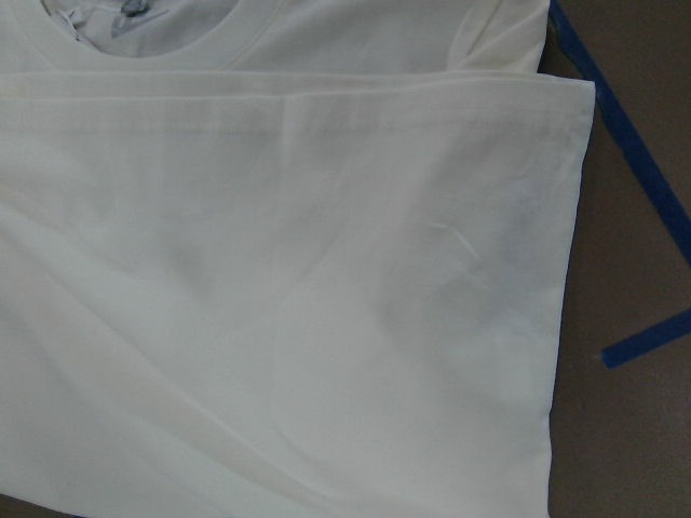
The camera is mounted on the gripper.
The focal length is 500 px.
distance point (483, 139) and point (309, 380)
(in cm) 15.8 centimetres
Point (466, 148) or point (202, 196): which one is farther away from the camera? Point (202, 196)
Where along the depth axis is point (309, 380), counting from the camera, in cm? 28.0 centimetres
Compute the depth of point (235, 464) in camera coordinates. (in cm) 29.6 centimetres
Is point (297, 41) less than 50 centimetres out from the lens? Yes
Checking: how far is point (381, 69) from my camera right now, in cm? 25.8 centimetres
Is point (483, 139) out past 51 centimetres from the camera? No
